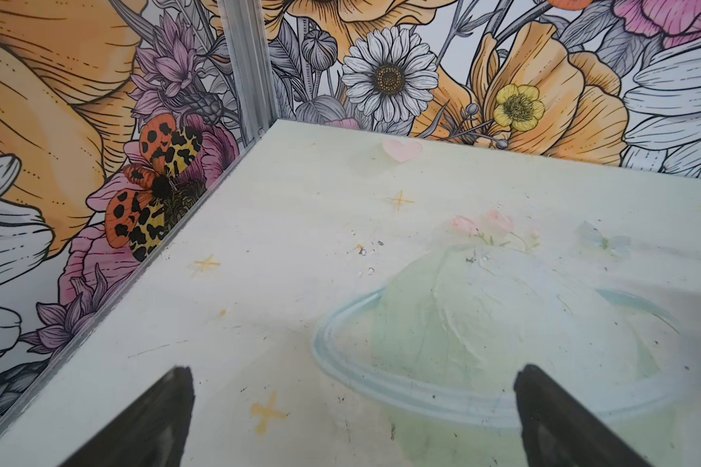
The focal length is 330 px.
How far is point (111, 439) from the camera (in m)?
0.07
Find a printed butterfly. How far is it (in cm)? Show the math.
Location: (142, 214)
Opposite edges: (130, 247), (189, 127)
Size in pixels = √((189 - 130)² + (247 - 127)²) = 134 px
Actual size ≈ 13.5 cm
Distance from the camera = focal length · actual size / size in pixels = 330 · 13.5 / 134 = 33.2 cm
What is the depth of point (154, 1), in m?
0.32
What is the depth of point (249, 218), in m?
0.33
